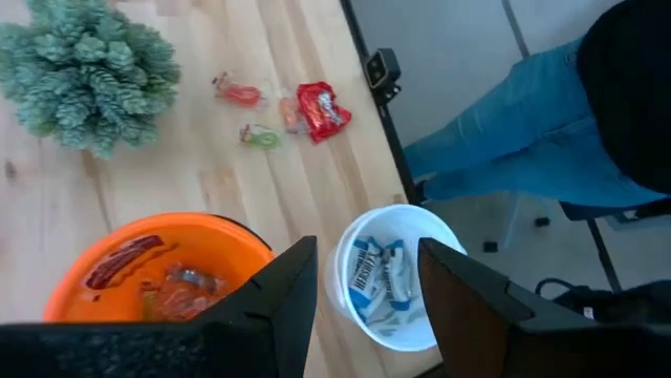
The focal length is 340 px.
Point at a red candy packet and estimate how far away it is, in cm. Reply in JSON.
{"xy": [327, 117], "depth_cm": 46.9}
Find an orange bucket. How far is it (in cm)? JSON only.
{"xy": [203, 242], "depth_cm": 31.1}
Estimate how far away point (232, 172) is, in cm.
42.2
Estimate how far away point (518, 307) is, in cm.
6.4
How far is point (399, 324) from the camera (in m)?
0.398
